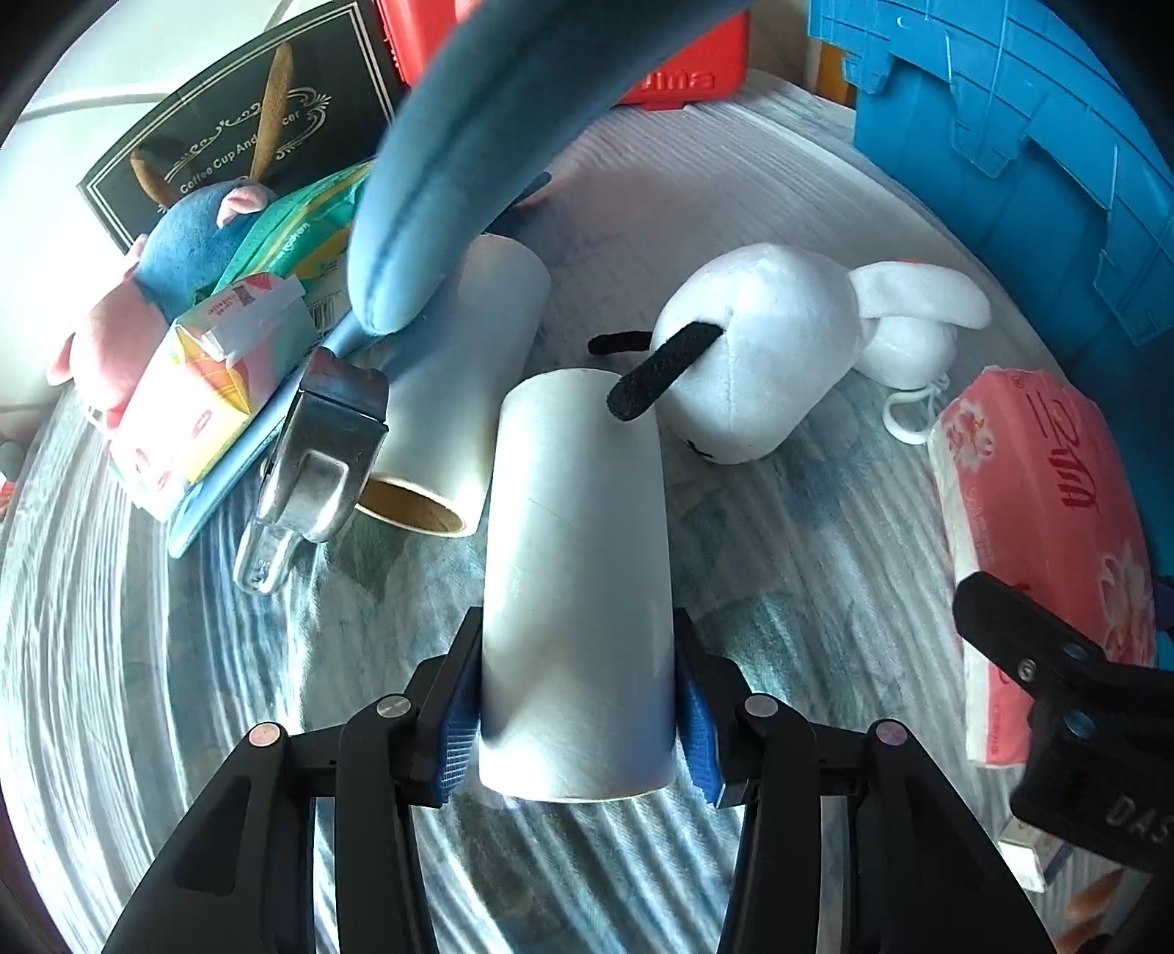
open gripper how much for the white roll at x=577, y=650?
4.0 cm
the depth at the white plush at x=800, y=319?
9.3 cm
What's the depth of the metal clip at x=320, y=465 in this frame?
8.2 cm
